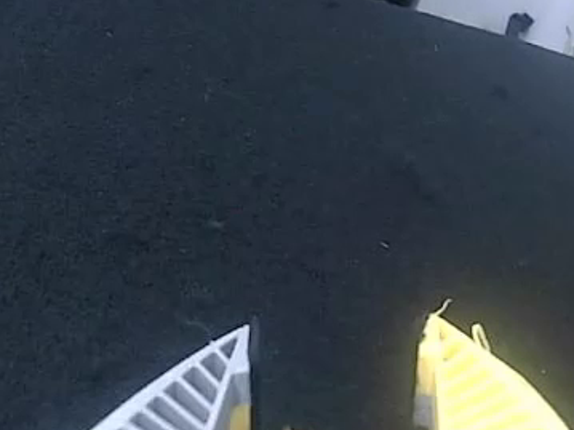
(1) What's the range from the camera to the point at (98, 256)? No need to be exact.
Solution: 25 centimeters.
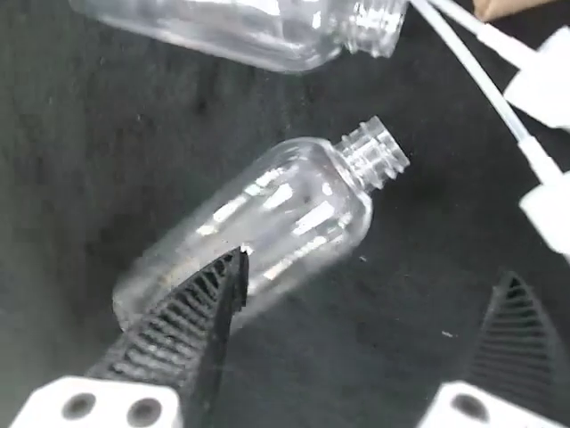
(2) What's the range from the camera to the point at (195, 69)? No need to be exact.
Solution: 16 centimeters.
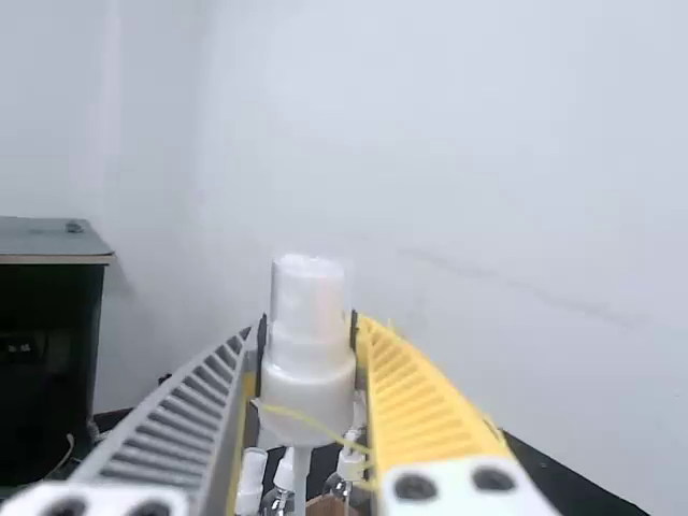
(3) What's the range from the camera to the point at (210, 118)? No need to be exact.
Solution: 123 centimeters.
